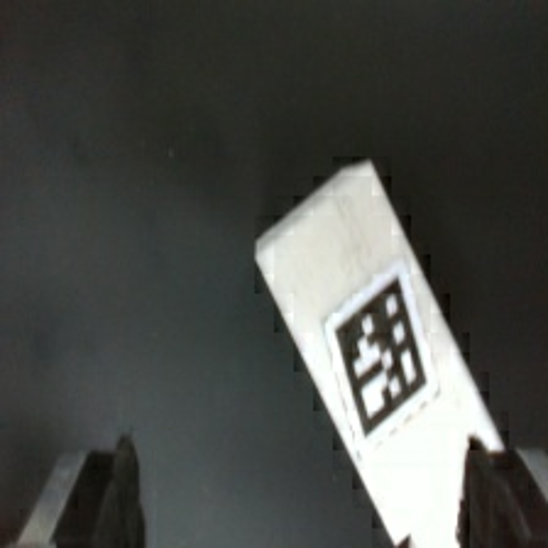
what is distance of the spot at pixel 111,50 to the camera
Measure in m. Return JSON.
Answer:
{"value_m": 0.134}
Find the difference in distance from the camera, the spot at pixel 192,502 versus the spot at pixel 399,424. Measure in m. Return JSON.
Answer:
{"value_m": 0.035}
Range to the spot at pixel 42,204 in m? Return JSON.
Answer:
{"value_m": 0.137}
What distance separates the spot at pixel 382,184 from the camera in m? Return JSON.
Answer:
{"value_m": 0.142}
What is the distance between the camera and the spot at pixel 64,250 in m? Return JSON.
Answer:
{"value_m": 0.138}
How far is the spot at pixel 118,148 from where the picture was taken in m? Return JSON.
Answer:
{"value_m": 0.136}
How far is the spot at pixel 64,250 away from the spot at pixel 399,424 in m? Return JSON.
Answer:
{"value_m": 0.117}
